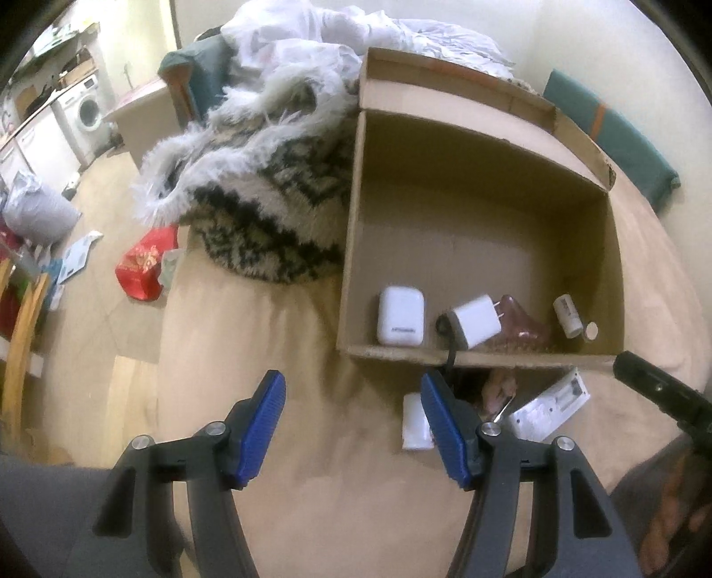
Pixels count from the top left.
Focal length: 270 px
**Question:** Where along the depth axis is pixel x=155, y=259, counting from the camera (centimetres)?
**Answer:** That's 75.5 cm.

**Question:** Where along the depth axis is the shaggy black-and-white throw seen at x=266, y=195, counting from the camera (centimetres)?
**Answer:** That's 23.8 cm.

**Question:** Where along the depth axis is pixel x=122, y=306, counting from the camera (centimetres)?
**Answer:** That's 75.4 cm.

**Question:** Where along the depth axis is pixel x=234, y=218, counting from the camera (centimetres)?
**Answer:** That's 24.5 cm.

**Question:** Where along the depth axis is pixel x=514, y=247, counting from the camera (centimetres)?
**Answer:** That's 27.9 cm.

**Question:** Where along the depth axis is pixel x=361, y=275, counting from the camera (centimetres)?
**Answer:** That's 26.4 cm.

